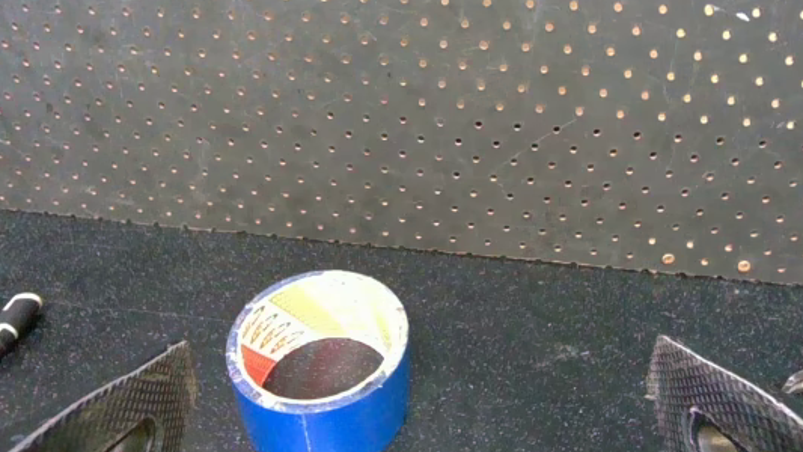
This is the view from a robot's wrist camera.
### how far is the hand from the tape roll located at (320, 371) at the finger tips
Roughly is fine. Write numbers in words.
Twenty centimetres.

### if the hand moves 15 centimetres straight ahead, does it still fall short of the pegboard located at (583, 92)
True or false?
True.

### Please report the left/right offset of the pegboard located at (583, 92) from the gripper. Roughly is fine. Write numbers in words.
Right ten centimetres.

